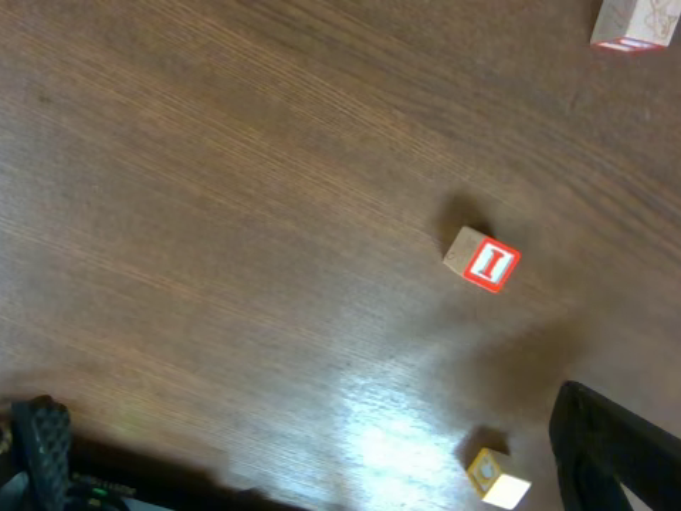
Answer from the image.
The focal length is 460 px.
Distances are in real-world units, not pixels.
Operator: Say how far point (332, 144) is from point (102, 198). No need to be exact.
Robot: 15cm
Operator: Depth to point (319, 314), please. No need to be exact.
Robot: 33cm
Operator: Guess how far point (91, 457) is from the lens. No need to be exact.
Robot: 32cm
